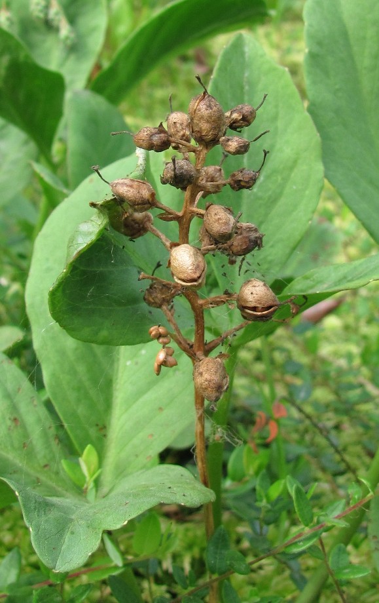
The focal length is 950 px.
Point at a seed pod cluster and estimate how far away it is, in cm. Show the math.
Location: (210, 236)
Opposite edges: (199, 78), (210, 401)
Span in pixels = √((210 - 199)² + (401 - 78)²) = 323 px
Real span ≈ 6.4 cm
Distance = focal length · real span / span in pixels = 950 · 6.4 / 323 = 18.8 cm
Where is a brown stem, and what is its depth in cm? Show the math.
Location: (178, 333)
Opposite edges: (162, 305), (194, 358)
Span in pixels = √((194 - 162)² + (358 - 305)²) = 62 px
Real span ≈ 1.3 cm
Distance = focal length · real span / span in pixels = 950 · 1.3 / 62 = 19.9 cm
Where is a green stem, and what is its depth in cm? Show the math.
Location: (219, 444)
Opposite edges: (215, 527), (231, 349)
Span in pixels = √((231 - 215)² + (527 - 349)²) = 179 px
Real span ≈ 4.2 cm
Distance = focal length · real span / span in pixels = 950 · 4.2 / 179 = 22.3 cm
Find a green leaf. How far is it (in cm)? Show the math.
Location: (278, 173)
Opposite edges: (249, 37), (265, 333)
Span in pixels = √((265 - 249)² + (333 - 37)²) = 296 px
Real span ≈ 7.3 cm
Distance = focal length · real span / span in pixels = 950 · 7.3 / 296 = 23.4 cm
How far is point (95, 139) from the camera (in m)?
0.307
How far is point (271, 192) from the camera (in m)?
0.233
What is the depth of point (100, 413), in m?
0.237
